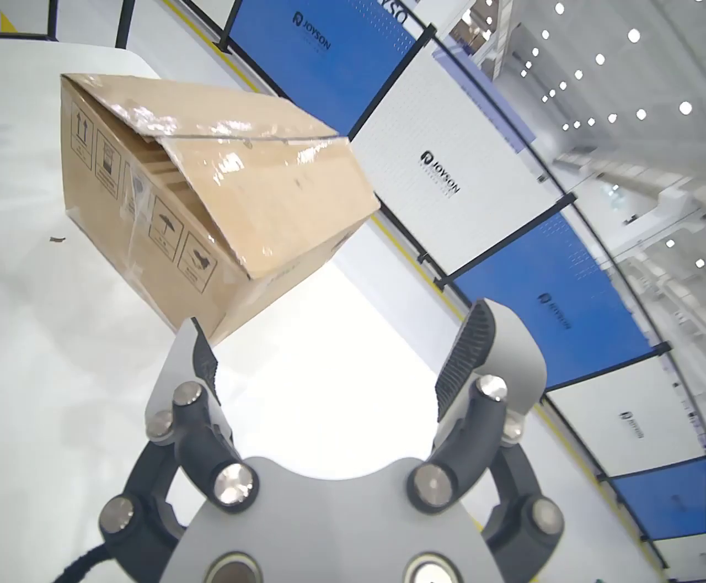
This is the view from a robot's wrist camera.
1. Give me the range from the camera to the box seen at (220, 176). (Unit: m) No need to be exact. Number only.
0.2
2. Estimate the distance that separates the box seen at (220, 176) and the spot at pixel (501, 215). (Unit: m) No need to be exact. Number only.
2.3
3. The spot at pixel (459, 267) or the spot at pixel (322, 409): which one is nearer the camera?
spot at pixel (322, 409)
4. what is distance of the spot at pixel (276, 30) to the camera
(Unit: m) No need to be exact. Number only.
2.0
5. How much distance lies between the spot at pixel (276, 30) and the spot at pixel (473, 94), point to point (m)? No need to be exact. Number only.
1.6
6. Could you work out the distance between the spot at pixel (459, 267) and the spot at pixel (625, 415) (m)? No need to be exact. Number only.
1.9
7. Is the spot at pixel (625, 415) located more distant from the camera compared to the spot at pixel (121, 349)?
yes
